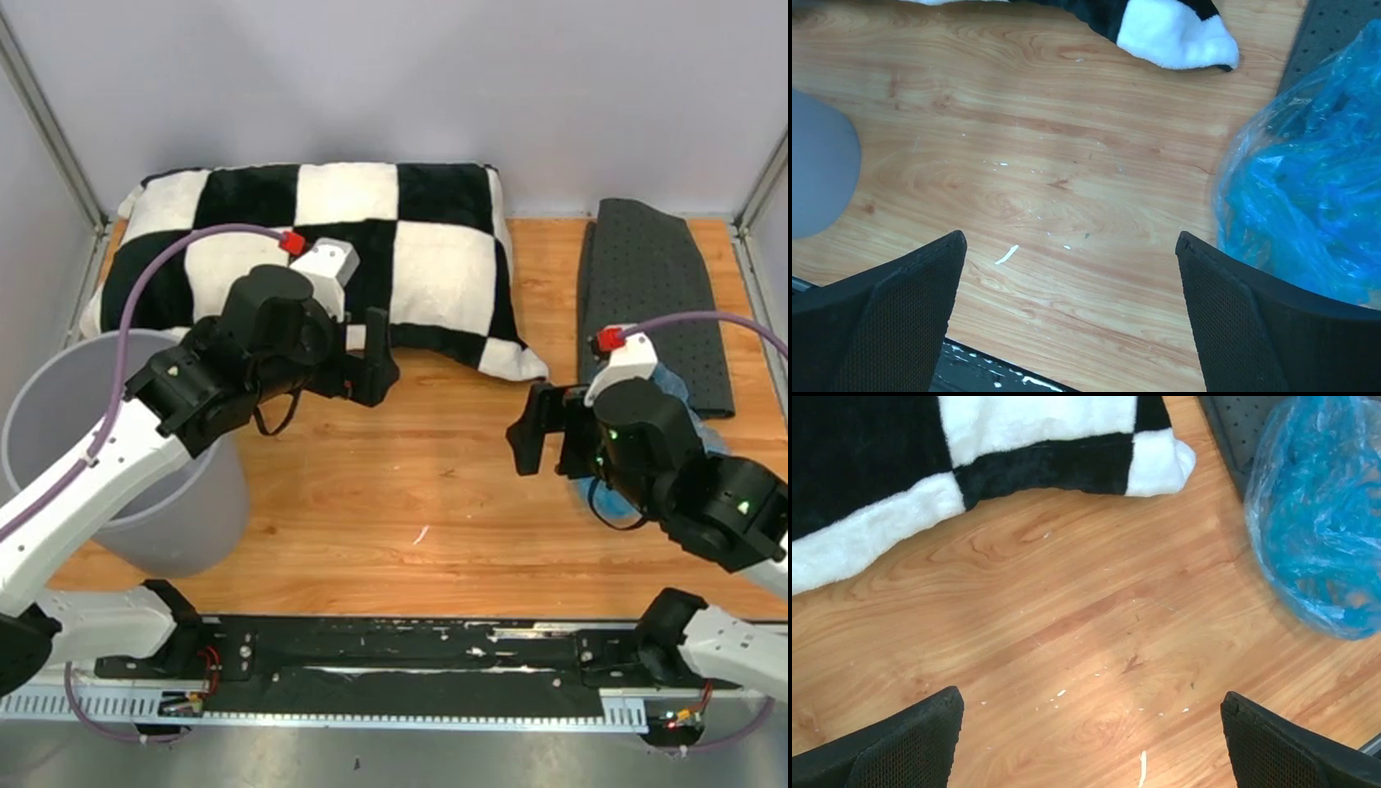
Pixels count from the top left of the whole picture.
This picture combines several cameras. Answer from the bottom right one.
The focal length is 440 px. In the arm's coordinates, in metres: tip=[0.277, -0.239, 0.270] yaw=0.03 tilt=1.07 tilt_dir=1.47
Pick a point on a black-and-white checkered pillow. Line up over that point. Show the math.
Black-and-white checkered pillow: at (806, 486)
Where the gripper would land: (1026, 712)
Offset right in the image ~ -0.144 m
Offset up in the image ~ 0.123 m
Image right, in the arm's axes = (cos(yaw), sin(yaw)) = (cos(0.03), sin(0.03)) = (1.000, 0.030)
Image up, in the arm's axes = (-sin(yaw), cos(yaw)) = (-0.030, 1.000)
Move = offset right * image right + offset up * image up = -0.144 * (1.000, 0.030) + 0.123 * (-0.030, 1.000) = (-0.148, 0.119) m
New position = tip + move = (0.277, -0.239) + (-0.148, 0.119) = (0.129, -0.120) m
Distance to move = sqrt((-0.148)**2 + 0.119**2) = 0.190 m
Already lined up (within 0.02 m)? 0.190 >= 0.02, so no
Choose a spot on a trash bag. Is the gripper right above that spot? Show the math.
Trash bag: at (1347, 517)
Where the gripper would land: (1026, 712)
Offset right in the image ~ 0.316 m
Offset up in the image ~ 0.205 m
Image right, in the arm's axes = (cos(yaw), sin(yaw)) = (cos(0.03), sin(0.03)) = (1.000, 0.030)
Image up, in the arm's axes = (-sin(yaw), cos(yaw)) = (-0.030, 1.000)
Move = offset right * image right + offset up * image up = 0.316 * (1.000, 0.030) + 0.205 * (-0.030, 1.000) = (0.310, 0.214) m
New position = tip + move = (0.277, -0.239) + (0.310, 0.214) = (0.587, -0.025) m
Distance to move = sqrt(0.310**2 + 0.214**2) = 0.377 m
Lined up (within 0.02 m)? 0.377 >= 0.02, so no
